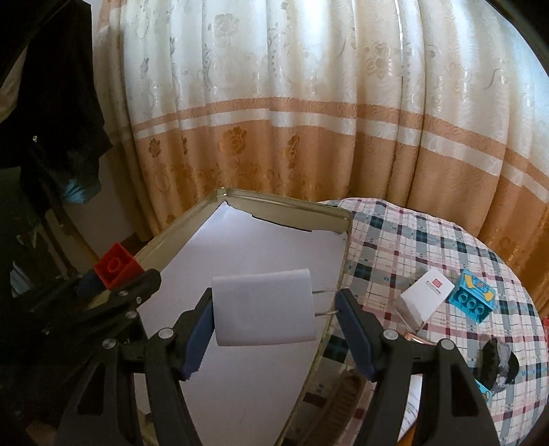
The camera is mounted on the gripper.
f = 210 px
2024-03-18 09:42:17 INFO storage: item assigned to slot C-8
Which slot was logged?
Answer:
Slot C-8
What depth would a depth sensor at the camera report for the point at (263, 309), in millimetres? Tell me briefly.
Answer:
Close to 99 mm.
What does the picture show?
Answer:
A black gripper is holding a white object over a white bin on a table covered with a plaid cloth.
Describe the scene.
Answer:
A black gripper holds a white, box-like object above a large white bin with a tan rim. The bin sits on a table with a plaid cloth, alongside several small items, including a blue box and a white one. Patterned beige and brown curtains hang in the background.
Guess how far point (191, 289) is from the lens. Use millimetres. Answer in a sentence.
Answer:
I'd say 213 mm.
